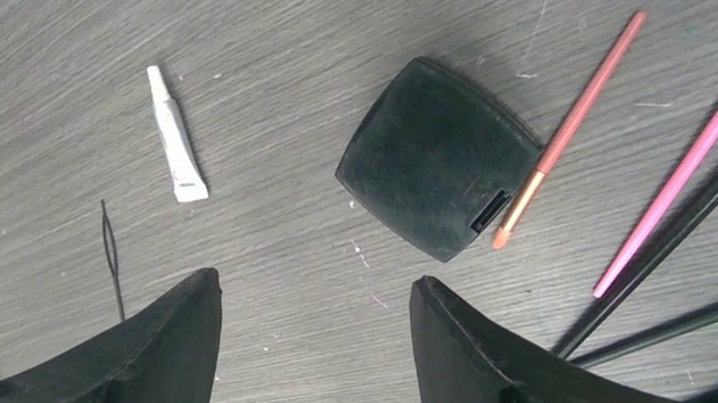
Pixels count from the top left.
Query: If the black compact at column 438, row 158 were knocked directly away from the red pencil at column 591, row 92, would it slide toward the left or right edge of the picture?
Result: Left
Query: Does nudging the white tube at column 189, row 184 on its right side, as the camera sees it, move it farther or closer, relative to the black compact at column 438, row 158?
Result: Farther
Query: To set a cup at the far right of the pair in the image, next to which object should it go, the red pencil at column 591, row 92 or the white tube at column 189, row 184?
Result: The red pencil
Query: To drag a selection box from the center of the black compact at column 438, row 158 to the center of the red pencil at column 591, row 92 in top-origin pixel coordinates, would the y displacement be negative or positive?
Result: Negative
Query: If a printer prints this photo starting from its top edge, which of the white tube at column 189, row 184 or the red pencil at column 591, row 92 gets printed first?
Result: The red pencil
